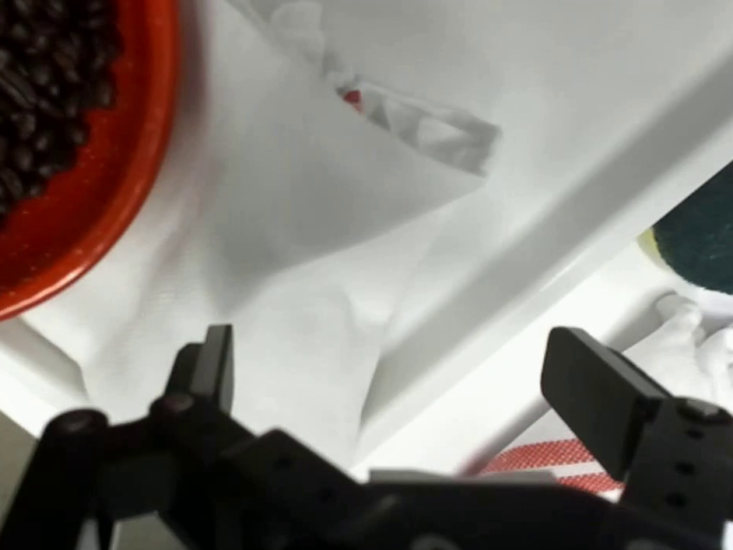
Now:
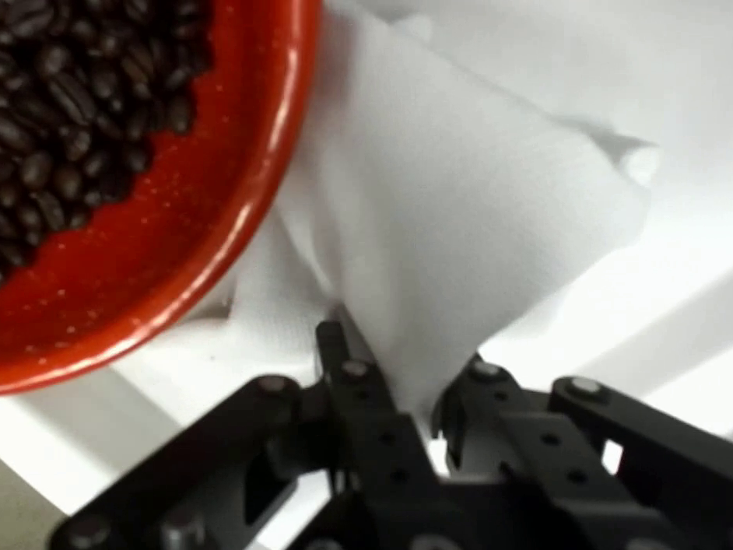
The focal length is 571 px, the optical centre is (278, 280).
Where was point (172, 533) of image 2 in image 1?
on the gripper
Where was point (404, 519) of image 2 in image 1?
on the gripper
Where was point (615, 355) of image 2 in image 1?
[506, 262]
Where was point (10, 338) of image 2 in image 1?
out of view
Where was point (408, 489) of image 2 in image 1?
on the gripper
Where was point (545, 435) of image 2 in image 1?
on the gripper
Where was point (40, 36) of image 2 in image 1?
out of view
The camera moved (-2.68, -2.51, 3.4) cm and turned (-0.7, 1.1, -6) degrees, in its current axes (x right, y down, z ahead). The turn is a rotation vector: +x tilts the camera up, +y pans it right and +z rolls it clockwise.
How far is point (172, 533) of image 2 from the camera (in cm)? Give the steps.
Same point in image 1: it moves with the camera, so can't triangulate
Estimated depth ≈ 8.4 cm
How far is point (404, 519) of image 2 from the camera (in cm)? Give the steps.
Same point in image 1: it moves with the camera, so can't triangulate
Estimated depth ≈ 7.7 cm
